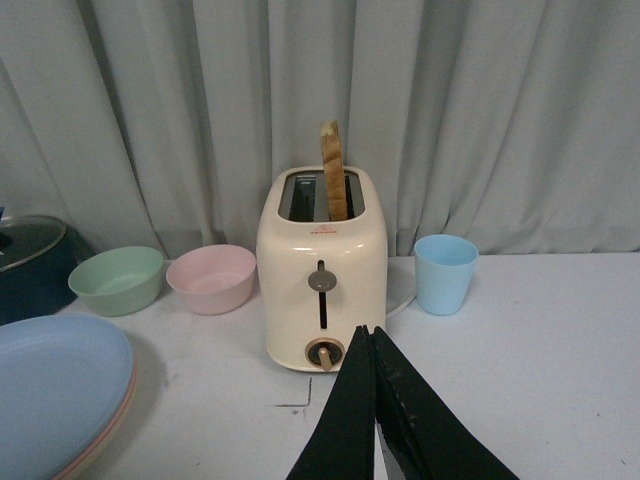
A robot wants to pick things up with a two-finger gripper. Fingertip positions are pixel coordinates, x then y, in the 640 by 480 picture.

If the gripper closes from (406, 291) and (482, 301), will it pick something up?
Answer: No

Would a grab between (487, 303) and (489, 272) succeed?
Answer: No

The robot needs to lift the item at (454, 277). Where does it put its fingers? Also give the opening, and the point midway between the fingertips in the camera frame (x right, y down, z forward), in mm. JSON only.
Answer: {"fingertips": [[406, 274], [479, 285]], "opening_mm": 86, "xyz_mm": [148, 43, 483]}

